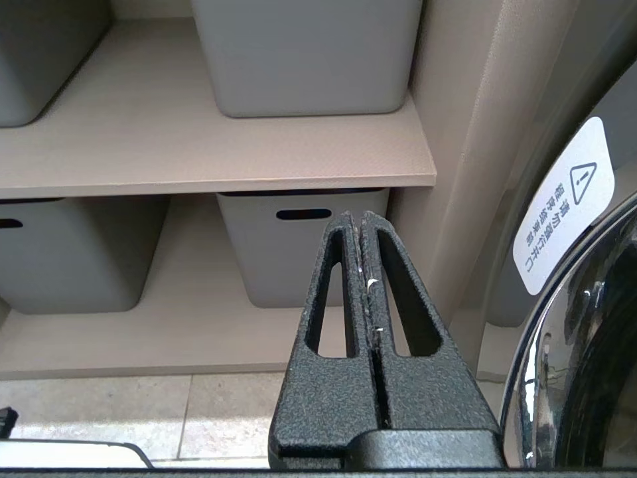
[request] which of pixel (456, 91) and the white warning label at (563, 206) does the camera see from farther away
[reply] pixel (456, 91)
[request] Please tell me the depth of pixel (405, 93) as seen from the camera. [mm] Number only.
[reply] 512
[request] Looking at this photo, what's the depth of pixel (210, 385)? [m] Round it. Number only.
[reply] 0.77
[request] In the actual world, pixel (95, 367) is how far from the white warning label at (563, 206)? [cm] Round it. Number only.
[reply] 78
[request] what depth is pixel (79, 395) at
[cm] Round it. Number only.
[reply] 76
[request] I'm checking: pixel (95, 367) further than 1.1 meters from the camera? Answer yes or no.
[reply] No.
